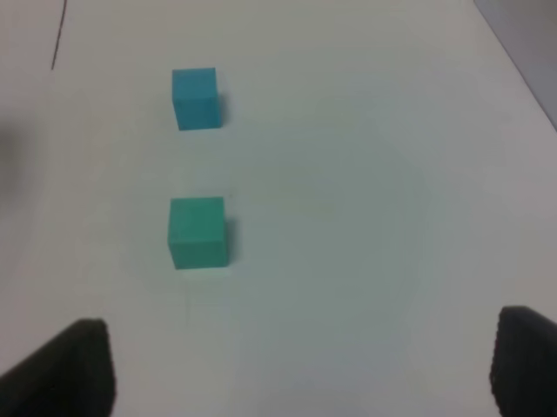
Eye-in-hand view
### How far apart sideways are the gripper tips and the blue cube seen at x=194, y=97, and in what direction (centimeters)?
Seen from the wrist camera, the blue cube seen at x=194, y=97 is offset from the fingertips by 6.7 centimeters to the left.

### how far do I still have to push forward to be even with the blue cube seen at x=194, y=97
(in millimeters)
Measured along the approach axis, the fingertips are short of the blue cube seen at x=194, y=97 by 377 millimeters.

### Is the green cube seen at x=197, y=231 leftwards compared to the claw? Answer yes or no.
yes

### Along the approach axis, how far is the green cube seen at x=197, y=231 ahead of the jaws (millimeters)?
Measured along the approach axis, the fingertips are short of the green cube seen at x=197, y=231 by 250 millimeters.

